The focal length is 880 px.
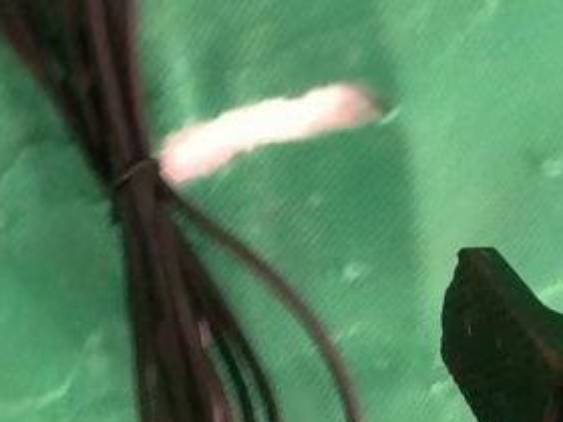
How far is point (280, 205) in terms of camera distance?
0.16 meters

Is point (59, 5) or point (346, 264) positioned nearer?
point (59, 5)

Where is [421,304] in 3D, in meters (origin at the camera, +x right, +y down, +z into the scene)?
(0.026, 0.018, 0.175)

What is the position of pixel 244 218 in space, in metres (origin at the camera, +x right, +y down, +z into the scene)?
(-0.007, 0.001, 0.163)

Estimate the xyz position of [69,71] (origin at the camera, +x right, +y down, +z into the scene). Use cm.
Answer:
(-3.6, -2.4, 14.7)

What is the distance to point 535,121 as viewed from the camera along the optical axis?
0.17 m

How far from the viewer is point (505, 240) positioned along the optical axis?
178 millimetres

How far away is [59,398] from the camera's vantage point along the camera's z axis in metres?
0.16

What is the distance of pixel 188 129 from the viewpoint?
157 millimetres

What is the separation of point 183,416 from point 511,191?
0.07 meters

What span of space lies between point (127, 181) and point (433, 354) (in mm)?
71

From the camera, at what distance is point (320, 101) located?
6.41 inches

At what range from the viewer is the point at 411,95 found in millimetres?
168

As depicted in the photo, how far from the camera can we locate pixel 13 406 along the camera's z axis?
0.16m

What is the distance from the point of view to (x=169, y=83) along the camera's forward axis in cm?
15.5

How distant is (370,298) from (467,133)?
0.04 metres

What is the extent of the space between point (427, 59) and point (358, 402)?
0.218ft

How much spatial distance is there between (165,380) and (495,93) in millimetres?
81

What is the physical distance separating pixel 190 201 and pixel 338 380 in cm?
4.6
